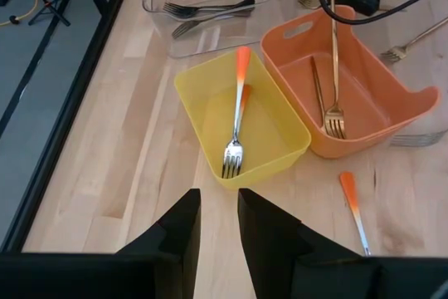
If the orange tray seen at (382,107) swapped spots with whatever lies at the centre of the frame, would the centre item head right or left?
Right.

To push the orange tray seen at (382,107) off the nearer of the photo's left and right edges, which side of it do I poke, left or right?
Left.

